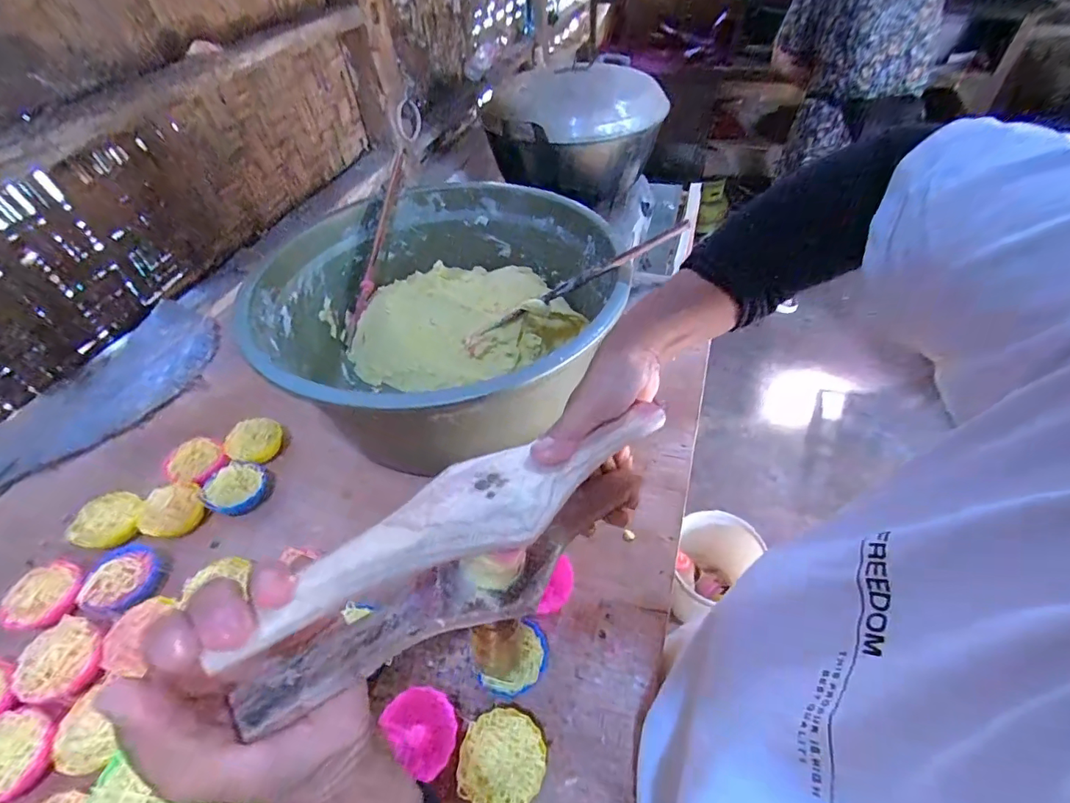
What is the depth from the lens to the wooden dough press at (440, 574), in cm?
27.4
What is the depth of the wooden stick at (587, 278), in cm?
53.0
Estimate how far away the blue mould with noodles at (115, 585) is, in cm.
46.4
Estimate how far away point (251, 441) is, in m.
0.56
